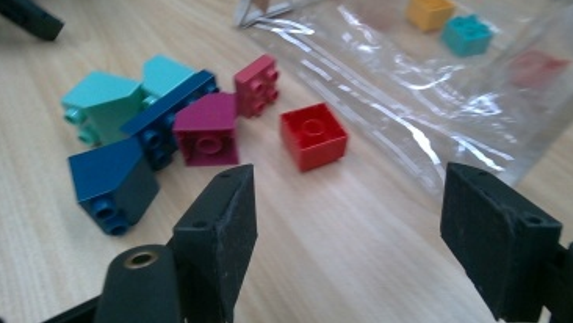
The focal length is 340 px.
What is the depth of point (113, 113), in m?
0.19
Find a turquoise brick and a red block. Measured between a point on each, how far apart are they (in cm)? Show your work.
Turquoise brick: at (102, 104), depth ≈ 18.4 cm
Red block: at (313, 135), depth ≈ 19.8 cm
Difference across the image ≈ 11.6 cm
Depth difference = 19.8 - 18.4 = 1.4 cm
Distance = √(difference across the image² + depth difference²) = √(11.6² + 1.4²) = 11.7 cm
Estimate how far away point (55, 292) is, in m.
0.15
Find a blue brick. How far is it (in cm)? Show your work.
Pixel: (116, 185)
Edge pixels: (103, 146), (128, 227)
Span in pixels = √((128 - 103)² + (227 - 146)²) = 85 px
Real span ≈ 4.1 cm
Distance = focal length · real span / span in pixels = 340 · 4.1 / 85 = 16.4 cm
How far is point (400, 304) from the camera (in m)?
0.16
